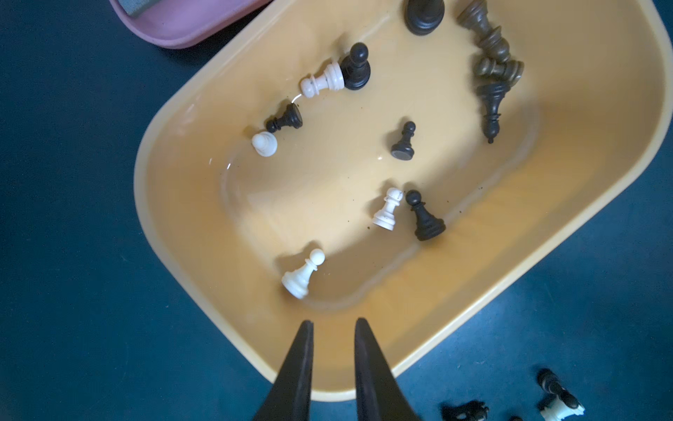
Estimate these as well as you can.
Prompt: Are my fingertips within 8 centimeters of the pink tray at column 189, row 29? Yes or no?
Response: no

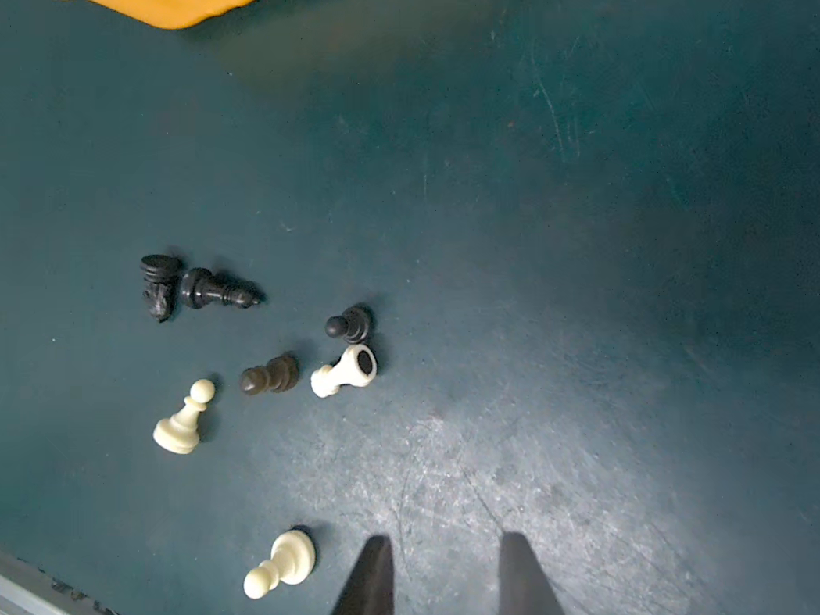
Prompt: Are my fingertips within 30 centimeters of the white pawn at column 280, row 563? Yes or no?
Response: yes

